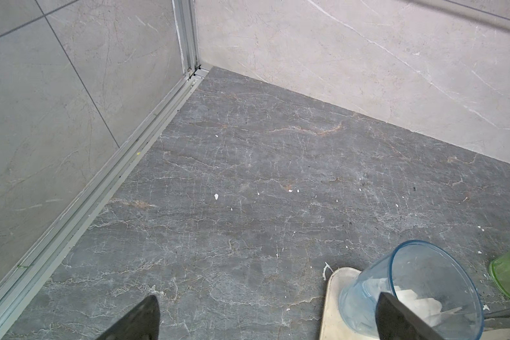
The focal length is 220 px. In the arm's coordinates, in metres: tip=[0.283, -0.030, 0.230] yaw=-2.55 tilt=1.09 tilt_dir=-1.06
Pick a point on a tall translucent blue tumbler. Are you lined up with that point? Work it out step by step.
Tall translucent blue tumbler: pixel (417, 272)
Going straight down, the gripper lands at: (241, 338)
Gap right in the picture: about 0.180 m
Gap up in the picture: about 0.049 m
Picture right, in the arm's axes = (cos(yaw), sin(yaw)) = (cos(-2.55), sin(-2.55)) = (-0.830, -0.558)
Picture up, in the arm's axes = (-sin(yaw), cos(yaw)) = (0.558, -0.830)
Move = gap right * picture right + gap up * picture up = 0.180 * (-0.830, -0.558) + 0.049 * (0.558, -0.830) = (-0.122, -0.141) m
New position = tip + move = (0.283, -0.030) + (-0.122, -0.141) = (0.161, -0.171) m
Length of the move = sqrt((-0.122)^2 + (-0.141)^2) = 0.186 m
Lined up (within 0.02 m)? 0.186 >= 0.02, so no
